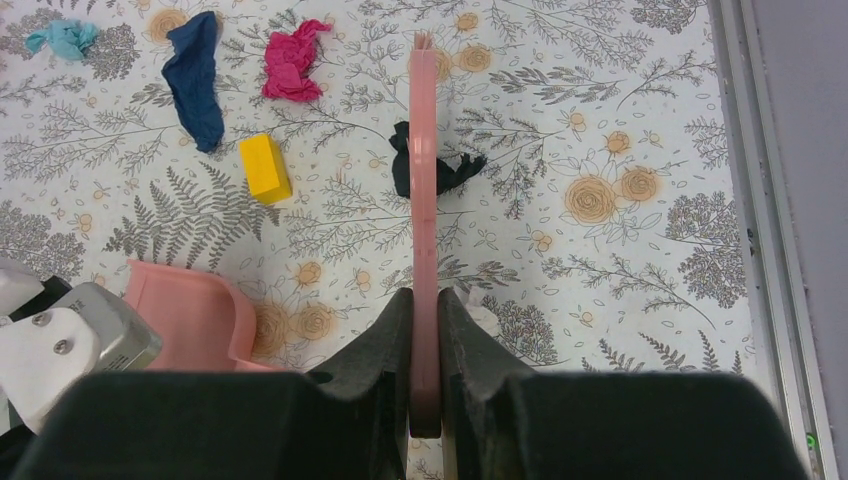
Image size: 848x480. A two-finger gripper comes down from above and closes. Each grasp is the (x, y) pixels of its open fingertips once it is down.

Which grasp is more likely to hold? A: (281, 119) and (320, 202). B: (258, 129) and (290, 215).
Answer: B

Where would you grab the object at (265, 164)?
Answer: [[243, 182], [296, 163]]

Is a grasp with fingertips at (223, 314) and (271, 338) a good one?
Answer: Yes

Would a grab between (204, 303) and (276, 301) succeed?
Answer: Yes

